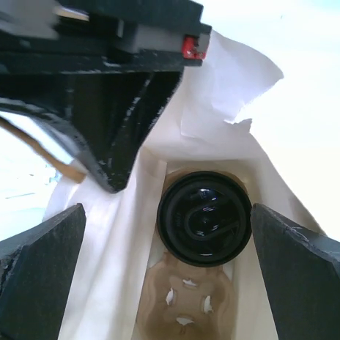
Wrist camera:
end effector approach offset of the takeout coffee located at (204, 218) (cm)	5
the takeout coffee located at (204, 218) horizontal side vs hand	right
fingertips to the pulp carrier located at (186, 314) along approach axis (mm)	8
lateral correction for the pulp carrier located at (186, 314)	right
